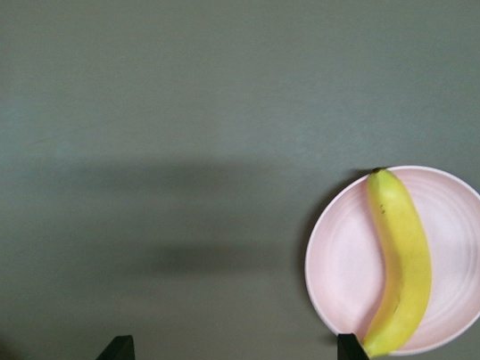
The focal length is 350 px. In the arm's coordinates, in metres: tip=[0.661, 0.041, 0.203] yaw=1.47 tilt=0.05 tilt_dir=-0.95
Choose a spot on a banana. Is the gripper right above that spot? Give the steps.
Banana: at (402, 307)
Going straight down, the gripper lands at: (254, 241)
Offset right in the image ≈ 0.144 m
Offset up in the image ≈ -0.054 m
Image right, in the arm's axes = (cos(yaw), sin(yaw)) = (cos(1.47), sin(1.47)) = (0.101, 0.995)
Image up, in the arm's axes = (-sin(yaw), cos(yaw)) = (-0.995, 0.101)
Move = offset right * image right + offset up * image up = 0.144 * (0.101, 0.995) + (-0.054) * (-0.995, 0.101) = (0.068, 0.138) m
Goal = tip + move = (0.661, 0.041) + (0.068, 0.138) = (0.729, 0.179) m
Distance to move = sqrt(0.068^2 + 0.138^2) = 0.154 m
Lined up (within 0.02 m)? 0.154 >= 0.02, so no
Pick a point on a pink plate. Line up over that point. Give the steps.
Pink plate: at (344, 262)
Going straight down, the gripper lands at: (254, 241)
Offset right in the image ≈ 0.096 m
Offset up in the image ≈ -0.020 m
Image right, in the arm's axes = (cos(yaw), sin(yaw)) = (cos(1.47), sin(1.47)) = (0.101, 0.995)
Image up, in the arm's axes = (-sin(yaw), cos(yaw)) = (-0.995, 0.101)
Move = offset right * image right + offset up * image up = 0.096 * (0.101, 0.995) + (-0.020) * (-0.995, 0.101) = (0.030, 0.094) m
Goal = tip + move = (0.661, 0.041) + (0.030, 0.094) = (0.691, 0.135) m
Distance to move = sqrt(0.030^2 + 0.094^2) = 0.099 m
Lined up to begin with (within 0.02 m)? 0.099 >= 0.02, so no
